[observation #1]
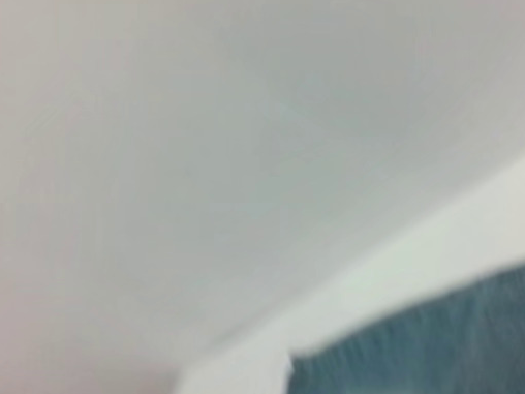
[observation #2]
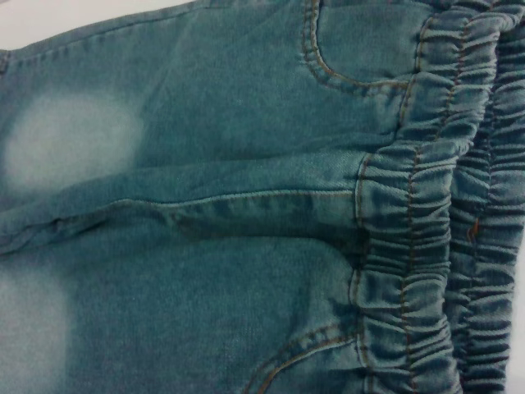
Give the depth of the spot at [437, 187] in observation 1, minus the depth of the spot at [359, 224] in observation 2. 27.3 cm
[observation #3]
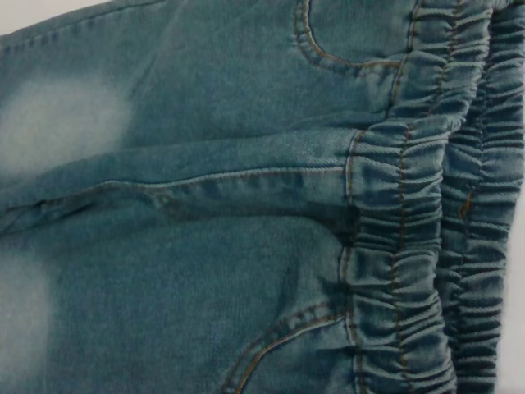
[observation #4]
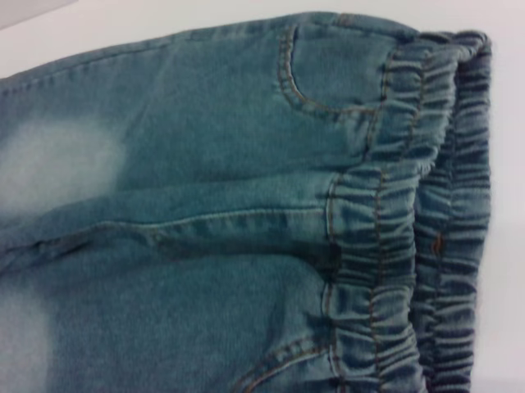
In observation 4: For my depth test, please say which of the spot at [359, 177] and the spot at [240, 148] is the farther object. The spot at [240, 148]
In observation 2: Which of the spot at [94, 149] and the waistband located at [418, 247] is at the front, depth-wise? The waistband located at [418, 247]
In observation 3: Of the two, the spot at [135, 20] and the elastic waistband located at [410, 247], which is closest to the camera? The elastic waistband located at [410, 247]
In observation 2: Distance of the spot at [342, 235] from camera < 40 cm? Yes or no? Yes
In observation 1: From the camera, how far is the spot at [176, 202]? 60.0 cm
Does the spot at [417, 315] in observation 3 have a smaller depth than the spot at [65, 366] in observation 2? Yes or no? Yes
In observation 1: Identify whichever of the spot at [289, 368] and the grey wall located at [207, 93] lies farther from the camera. The spot at [289, 368]
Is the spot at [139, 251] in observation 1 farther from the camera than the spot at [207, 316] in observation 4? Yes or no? Yes
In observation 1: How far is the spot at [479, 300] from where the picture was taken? 42.2 cm
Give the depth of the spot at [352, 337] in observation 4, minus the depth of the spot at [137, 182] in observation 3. -7.6 cm
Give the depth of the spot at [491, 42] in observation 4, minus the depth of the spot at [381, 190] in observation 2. 3.8 cm
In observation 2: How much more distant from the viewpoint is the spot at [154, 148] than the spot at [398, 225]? 12.5 cm
